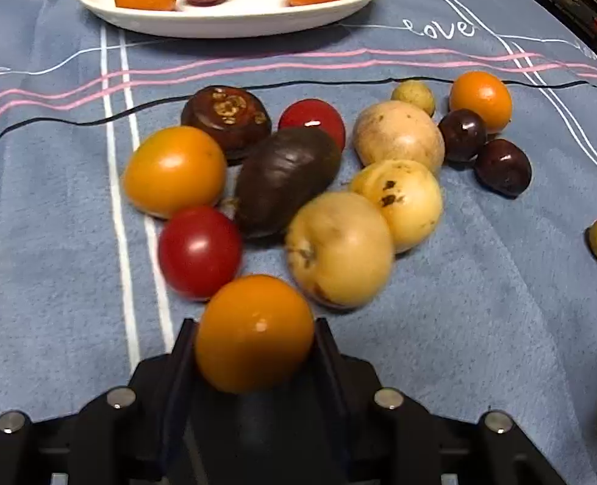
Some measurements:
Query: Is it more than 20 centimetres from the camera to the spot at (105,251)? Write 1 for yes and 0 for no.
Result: 0
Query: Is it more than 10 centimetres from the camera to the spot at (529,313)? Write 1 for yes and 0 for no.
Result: 1
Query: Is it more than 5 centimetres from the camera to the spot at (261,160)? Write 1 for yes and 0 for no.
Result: 1
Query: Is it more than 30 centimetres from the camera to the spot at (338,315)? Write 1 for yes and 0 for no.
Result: 0
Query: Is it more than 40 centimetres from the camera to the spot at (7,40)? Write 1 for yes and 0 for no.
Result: 0
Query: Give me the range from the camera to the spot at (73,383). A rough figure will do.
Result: 11 centimetres
